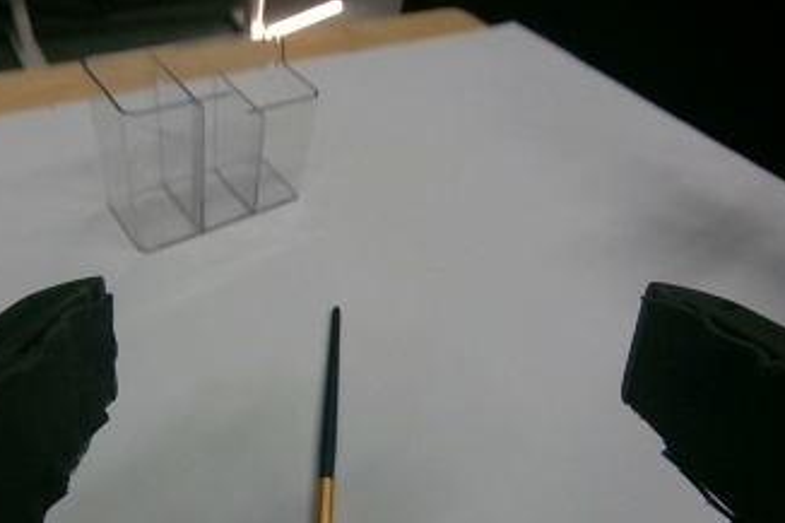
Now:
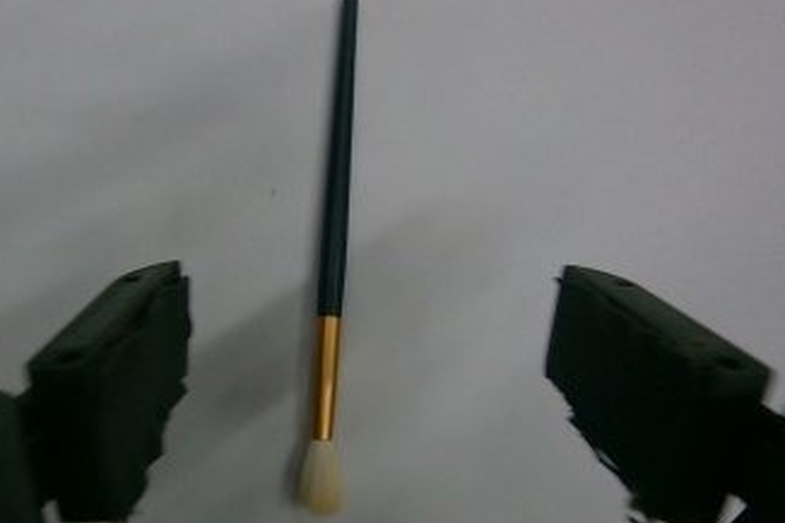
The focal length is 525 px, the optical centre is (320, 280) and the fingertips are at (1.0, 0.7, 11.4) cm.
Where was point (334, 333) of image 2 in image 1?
[328, 490]
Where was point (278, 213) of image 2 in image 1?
[294, 424]
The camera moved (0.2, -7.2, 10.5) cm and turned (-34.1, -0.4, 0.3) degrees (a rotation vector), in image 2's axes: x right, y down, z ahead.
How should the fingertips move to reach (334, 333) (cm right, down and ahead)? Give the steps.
In image 1: (328, 490)
Lens distortion: small
Without the rotation = (328, 490) rotated by (34.1, 0.4, -0.3) degrees = (332, 165)
Shift in y = 165 - 333 = -168 px
Pixels from centre = 165 - 280 = -115 px
Depth = (focal length × move down - pixels from centre × move ahead) / shift = (525 × (-7.2) - (-115) × 10.5) / (-168) = (-3780 - (-1207.5)) / (-168) = -2572.5 / (-168) = 15.3 cm
Right of the camera = (x - centre x) × depth / focal length = (334 - 320) × 15.3 / 525 = 0.4 cm
Down from the camera = (y - centre y) × depth / focal length = (333 - 280) × 15.3 / 525 = 1.5 cm
From the fingertips = (right, down, depth) - fingertips = (0.4, 1.5, 15.3) - (1.0, 0.7, 11.4) = (-0.6, 0.8, 3.9) cm
Between the fingers? no
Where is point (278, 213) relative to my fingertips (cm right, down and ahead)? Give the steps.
In image 1: (294, 424)
Lens distortion: small
Without the rotation = (294, 424) rotated by (34.1, 0.4, -0.3) degrees = (297, 102)
Shift in y = 102 - 213 = -111 px
Pixels from centre = 102 - 280 = -178 px
Depth = (focal length × move down - pixels from centre × move ahead) / shift = (525 × (-7.2) - (-178) × 10.5) / (-111) = (-3780 - (-1869)) / (-111) = -1911 / (-111) = 17.2 cm
Right of the camera = (x - centre x) × depth / focal length = (278 - 320) × 17.2 / 525 = -1.4 cm
Down from the camera = (y - centre y) × depth / focal length = (213 - 280) × 17.2 / 525 = -2.2 cm
From the fingertips = (right, down, depth) - fingertips = (-1.4, -2.2, 17.2) - (1.0, 0.7, 11.4) = (-2.4, -2.9, 5.8) cm
Between the fingers? no
